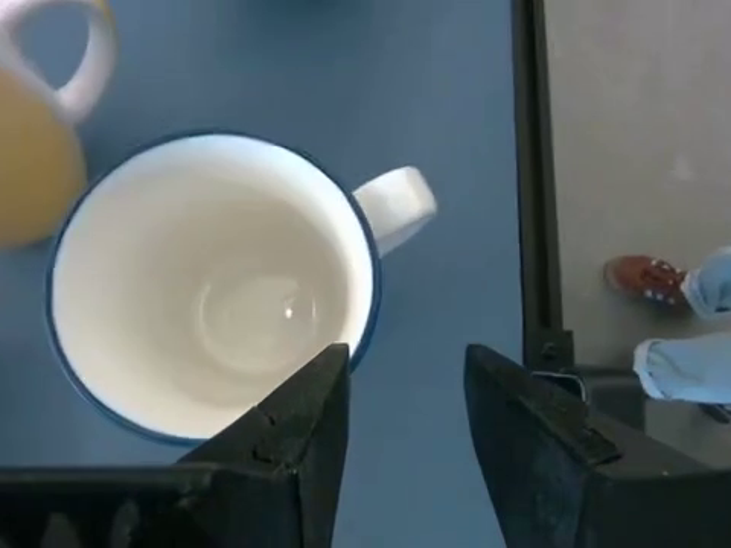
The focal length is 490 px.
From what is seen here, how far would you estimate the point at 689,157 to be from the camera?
1.191 metres

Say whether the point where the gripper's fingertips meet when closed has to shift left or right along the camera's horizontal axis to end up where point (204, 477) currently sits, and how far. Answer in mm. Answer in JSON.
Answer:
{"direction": "left", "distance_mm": 21}

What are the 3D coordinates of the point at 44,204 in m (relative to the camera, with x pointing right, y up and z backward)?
(-0.121, 0.026, -0.185)

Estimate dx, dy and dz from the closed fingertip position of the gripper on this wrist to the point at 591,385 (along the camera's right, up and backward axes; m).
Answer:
(0.076, -0.022, -0.077)

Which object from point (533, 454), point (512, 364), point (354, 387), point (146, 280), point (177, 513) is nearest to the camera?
point (177, 513)

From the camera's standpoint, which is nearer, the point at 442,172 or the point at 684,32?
the point at 442,172

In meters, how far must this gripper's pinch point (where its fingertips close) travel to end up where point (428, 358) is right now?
0.124

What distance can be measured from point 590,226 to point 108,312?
1.175 m

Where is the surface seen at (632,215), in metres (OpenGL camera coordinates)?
(0.627, 0.138, -1.155)

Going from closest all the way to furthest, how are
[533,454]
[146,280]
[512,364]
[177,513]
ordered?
[177,513], [533,454], [512,364], [146,280]

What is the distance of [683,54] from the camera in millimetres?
1227

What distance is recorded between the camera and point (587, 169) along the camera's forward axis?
3.805ft

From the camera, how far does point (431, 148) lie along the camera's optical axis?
0.805 ft

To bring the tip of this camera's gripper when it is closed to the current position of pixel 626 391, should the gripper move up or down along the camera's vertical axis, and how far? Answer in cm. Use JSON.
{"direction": "down", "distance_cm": 2.4}

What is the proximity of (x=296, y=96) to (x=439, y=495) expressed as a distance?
0.656 feet

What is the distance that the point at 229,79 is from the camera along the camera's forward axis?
0.240 meters

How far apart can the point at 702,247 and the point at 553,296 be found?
116.3 cm

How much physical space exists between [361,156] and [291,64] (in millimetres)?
58

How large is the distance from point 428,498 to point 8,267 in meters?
0.214

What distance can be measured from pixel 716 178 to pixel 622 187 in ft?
0.817

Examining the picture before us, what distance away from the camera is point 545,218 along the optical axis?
0.804ft

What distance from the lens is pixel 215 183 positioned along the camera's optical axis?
14.3 cm

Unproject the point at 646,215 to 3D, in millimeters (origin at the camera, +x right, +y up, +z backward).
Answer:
(662, 138, -1159)

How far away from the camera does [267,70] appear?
9.55 inches

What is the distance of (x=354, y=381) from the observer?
22.4 cm

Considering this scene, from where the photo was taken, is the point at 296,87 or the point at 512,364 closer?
the point at 512,364

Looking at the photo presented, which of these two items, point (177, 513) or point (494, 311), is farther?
point (494, 311)
